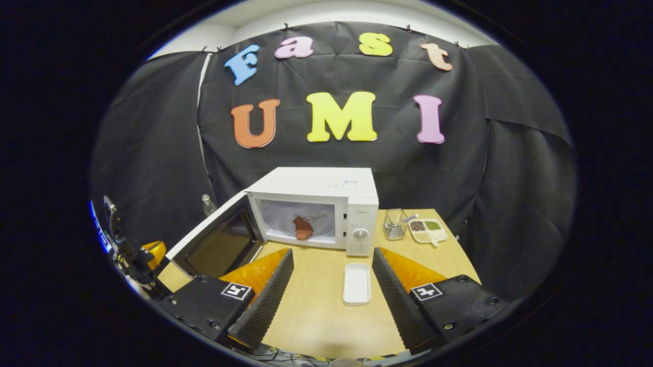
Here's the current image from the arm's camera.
[request] How far into the scene is the white rectangular dish near column 356, row 283, counting from the camera? Report lengths in millimeters. Just the number.
[reply] 392
[request] So how far away from us is the spot at pixel column 419, row 161 in this picture? Report lengths in millimeters. Just the number.
[reply] 776
[request] Let me know whether the white microwave near column 327, row 186 is farther from the camera than 400 millimeters. True or false?
[reply] true
[request] From this vantage point, how far off is the spot at pixel column 385, row 282? Report lengths in millimeters. Just the number.
[reply] 94
[request] In terms of depth, which comes first from the camera: the spot at pixel column 348, row 180 or the spot at pixel column 295, row 147?
[reply] spot at pixel column 348, row 180
[request] Checking: how far is the white rectangular dish near column 356, row 283 from the white microwave near column 327, row 186? Report lengths in millimeters. Just the number.
[reply] 348
